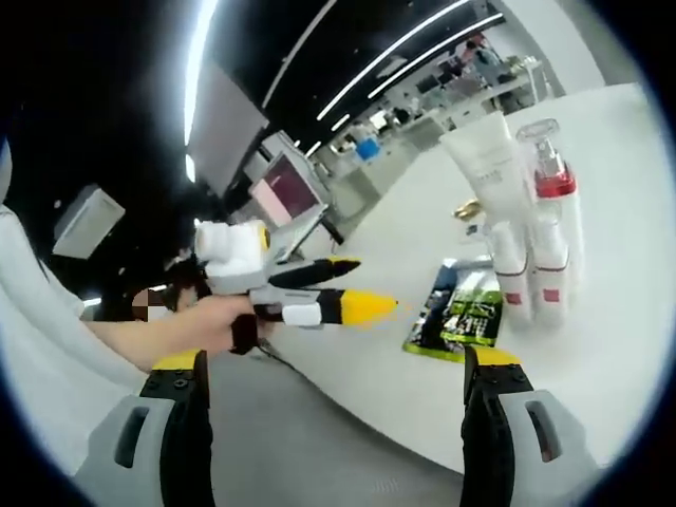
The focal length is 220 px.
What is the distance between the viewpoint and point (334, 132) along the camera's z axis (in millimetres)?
4368

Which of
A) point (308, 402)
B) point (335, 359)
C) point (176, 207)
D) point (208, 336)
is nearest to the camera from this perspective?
point (208, 336)

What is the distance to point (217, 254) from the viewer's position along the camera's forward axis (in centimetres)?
19.2

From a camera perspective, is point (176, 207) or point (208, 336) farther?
point (176, 207)

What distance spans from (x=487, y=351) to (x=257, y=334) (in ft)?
0.742

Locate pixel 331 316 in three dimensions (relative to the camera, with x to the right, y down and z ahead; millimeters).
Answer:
(-3, 54, 187)

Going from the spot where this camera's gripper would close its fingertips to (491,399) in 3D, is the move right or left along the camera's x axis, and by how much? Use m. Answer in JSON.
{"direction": "right", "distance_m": 0.041}

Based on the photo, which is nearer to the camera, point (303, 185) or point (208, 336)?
point (208, 336)

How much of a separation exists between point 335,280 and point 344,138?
4.542 metres

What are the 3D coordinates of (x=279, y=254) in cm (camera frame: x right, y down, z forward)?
(-16.8, 0.0, 66.4)

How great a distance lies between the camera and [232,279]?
199 millimetres

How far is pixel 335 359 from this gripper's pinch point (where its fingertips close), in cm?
22.8

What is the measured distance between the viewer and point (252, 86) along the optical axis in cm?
245.7

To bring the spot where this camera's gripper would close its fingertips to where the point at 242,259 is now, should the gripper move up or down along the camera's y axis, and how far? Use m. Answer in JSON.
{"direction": "up", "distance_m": 0.050}

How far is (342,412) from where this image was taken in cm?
23.7

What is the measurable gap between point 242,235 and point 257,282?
0.049 meters

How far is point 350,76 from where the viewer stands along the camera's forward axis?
3.410m

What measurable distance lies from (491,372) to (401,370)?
191 mm

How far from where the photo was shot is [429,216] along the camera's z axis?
48.9 centimetres

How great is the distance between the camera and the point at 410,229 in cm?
50.6

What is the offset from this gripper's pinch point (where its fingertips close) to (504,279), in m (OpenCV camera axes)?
(0.124, -0.035, 0.013)

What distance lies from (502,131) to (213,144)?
2.973ft

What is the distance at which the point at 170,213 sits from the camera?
319.8cm

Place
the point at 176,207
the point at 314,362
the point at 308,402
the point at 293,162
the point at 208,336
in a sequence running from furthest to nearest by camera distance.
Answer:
the point at 176,207 → the point at 293,162 → the point at 314,362 → the point at 308,402 → the point at 208,336

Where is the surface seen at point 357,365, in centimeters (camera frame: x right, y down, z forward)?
(3.2, 15.6, 28.4)

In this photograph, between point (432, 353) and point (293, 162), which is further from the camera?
point (293, 162)

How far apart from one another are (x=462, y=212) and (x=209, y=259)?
1.437 feet
